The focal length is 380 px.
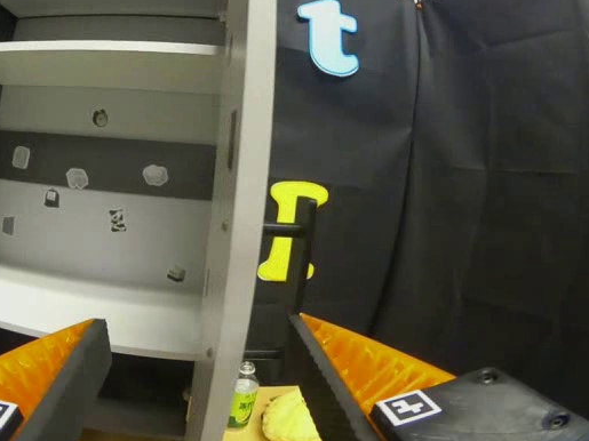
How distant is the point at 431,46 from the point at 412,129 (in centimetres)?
32.9

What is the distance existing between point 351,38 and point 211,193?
27.89 inches

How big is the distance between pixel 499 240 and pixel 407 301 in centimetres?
36.2

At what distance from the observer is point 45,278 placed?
0.572 metres

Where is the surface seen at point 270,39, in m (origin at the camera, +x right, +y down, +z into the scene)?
(-0.008, -0.098, 0.158)

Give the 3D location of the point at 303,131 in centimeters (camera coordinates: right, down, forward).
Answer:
(3.0, -26.5, 96.0)

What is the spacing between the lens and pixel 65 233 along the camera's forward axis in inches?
24.66

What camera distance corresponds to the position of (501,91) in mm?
825

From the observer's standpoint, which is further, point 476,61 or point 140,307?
point 476,61

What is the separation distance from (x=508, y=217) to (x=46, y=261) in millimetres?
1069

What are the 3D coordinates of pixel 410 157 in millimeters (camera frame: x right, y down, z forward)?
(372, -208, 1111)

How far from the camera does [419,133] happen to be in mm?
1098

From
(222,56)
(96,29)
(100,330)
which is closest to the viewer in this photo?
(100,330)

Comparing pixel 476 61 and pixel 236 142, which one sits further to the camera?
pixel 476 61

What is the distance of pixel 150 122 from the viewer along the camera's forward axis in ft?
2.099

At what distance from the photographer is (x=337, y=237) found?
105.6 cm

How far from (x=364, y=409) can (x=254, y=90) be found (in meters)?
0.152

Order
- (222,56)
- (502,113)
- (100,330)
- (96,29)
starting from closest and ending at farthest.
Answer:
(100,330)
(222,56)
(96,29)
(502,113)

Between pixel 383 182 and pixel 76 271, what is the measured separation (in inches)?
34.07

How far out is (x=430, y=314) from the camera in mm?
1008

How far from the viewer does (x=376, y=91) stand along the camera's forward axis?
3.378ft

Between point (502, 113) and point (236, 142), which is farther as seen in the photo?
point (502, 113)

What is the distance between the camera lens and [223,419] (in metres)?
0.194
